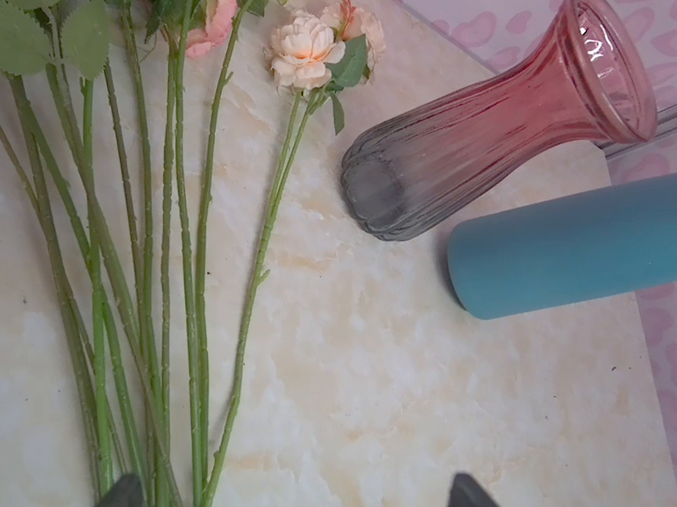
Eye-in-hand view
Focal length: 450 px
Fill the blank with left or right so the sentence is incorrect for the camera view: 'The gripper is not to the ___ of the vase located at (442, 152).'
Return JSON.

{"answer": "left"}

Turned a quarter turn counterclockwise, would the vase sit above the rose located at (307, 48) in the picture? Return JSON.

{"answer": "yes"}

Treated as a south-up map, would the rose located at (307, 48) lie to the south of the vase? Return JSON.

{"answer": "yes"}

